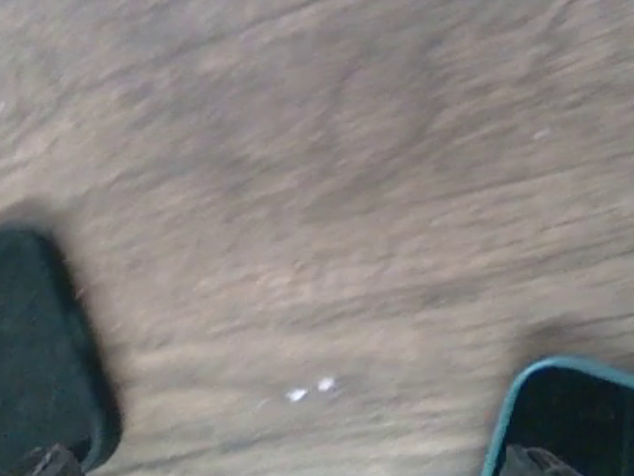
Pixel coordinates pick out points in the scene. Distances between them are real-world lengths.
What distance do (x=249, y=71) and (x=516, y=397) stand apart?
0.359ft

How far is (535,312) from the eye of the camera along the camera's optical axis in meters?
0.170

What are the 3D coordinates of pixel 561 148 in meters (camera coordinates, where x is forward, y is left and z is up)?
(0.171, -0.058, 0.021)

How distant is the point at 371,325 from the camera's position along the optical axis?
0.590ft

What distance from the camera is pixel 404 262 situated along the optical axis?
179 millimetres

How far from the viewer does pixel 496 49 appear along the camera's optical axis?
0.177 m

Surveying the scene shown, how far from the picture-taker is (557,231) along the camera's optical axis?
170 mm

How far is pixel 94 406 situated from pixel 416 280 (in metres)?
0.096

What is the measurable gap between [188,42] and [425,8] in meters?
0.068

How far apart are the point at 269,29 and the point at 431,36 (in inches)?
1.76

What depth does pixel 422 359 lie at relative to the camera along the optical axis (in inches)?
6.93

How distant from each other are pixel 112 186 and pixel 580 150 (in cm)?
12.7

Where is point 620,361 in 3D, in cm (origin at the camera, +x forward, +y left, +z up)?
(16.4, -6.9, -2.8)

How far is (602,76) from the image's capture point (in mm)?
170

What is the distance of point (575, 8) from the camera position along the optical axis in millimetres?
173

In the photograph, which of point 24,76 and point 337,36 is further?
point 24,76

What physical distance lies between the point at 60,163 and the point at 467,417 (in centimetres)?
13.7

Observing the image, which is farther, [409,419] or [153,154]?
[153,154]

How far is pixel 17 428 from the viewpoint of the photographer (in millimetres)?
200

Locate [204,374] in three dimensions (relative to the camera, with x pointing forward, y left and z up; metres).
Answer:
(0.191, 0.031, -0.037)

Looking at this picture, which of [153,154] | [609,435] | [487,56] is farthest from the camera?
[153,154]

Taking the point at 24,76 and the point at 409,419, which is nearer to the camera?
the point at 409,419

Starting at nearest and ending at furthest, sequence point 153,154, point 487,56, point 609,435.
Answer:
1. point 609,435
2. point 487,56
3. point 153,154
